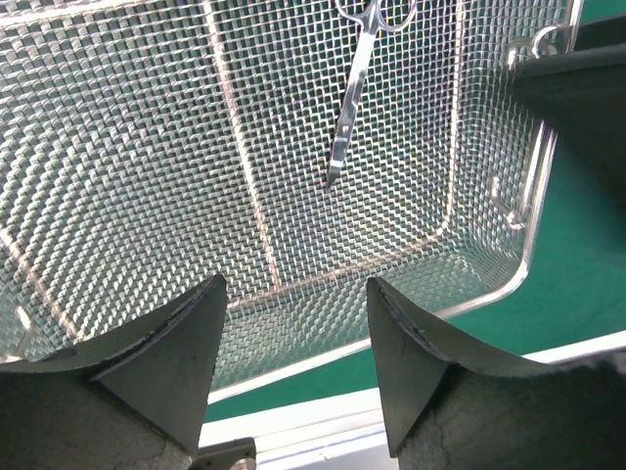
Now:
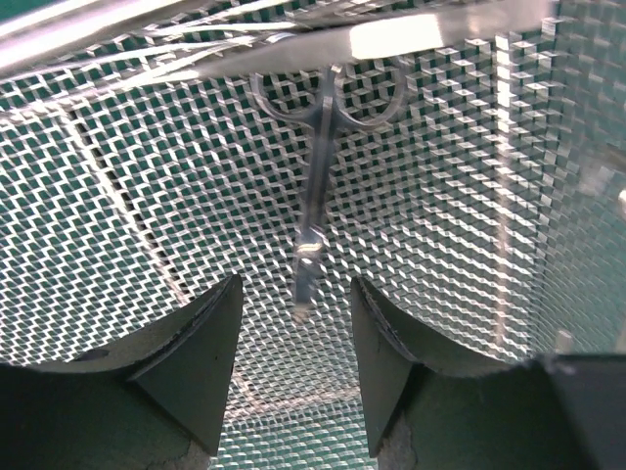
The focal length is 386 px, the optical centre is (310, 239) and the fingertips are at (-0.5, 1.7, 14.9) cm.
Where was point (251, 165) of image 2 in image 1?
[321, 51]
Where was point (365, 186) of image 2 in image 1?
[384, 74]
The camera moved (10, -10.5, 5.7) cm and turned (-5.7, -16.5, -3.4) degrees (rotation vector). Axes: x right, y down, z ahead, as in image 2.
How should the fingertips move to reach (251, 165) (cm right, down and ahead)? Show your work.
Match in image 1: (321, 51)
Lens distortion: small
Without the rotation = (321, 51) rotated by (5.7, 16.5, 3.4) degrees = (455, -8)
Shift in x = 455 - 251 = 204 px
Pixels from centre = 455 - 310 = 145 px
Depth = (focal length * move right - pixels from centre * move ahead) / shift = (386 * 10 - 145 * 5.7) / 204 = (3860 - 826.5) / 204 = 3033.5 / 204 = 14.9 cm
Right of the camera = (x - centre x) * depth / focal length = (251 - 310) * 14.9 / 386 = -2.3 cm
Down from the camera = (y - centre y) * depth / focal length = (165 - 239) * 14.9 / 386 = -2.9 cm
From the fingertips = (right, down, depth) - fingertips = (-2.3, -2.9, 14.9) - (-0.5, 1.7, 14.9) = (-1.8, -4.6, 0.0) cm
Between the fingers? no
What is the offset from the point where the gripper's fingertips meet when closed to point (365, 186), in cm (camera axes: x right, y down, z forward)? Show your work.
Match in image 1: (384, 74)
Lens distortion: small
Without the rotation = (384, 74) rotated by (5.7, 16.5, 3.4) degrees = (531, 13)
Shift in y = 13 - 186 = -173 px
Pixels from centre = 13 - 239 = -226 px
Depth = (focal length * move down - pixels from centre * move ahead) / shift = (386 * (-10.5) - (-226) * 5.7) / (-173) = (-4053 - (-1288.2)) / (-173) = -2764.8 / (-173) = 16.0 cm
Right of the camera = (x - centre x) * depth / focal length = (365 - 310) * 16.0 / 386 = 2.3 cm
Down from the camera = (y - centre y) * depth / focal length = (186 - 239) * 16.0 / 386 = -2.2 cm
From the fingertips = (right, down, depth) - fingertips = (2.3, -2.2, 16.0) - (-0.5, 1.7, 14.9) = (2.8, -3.9, 1.1) cm
Between the fingers? no
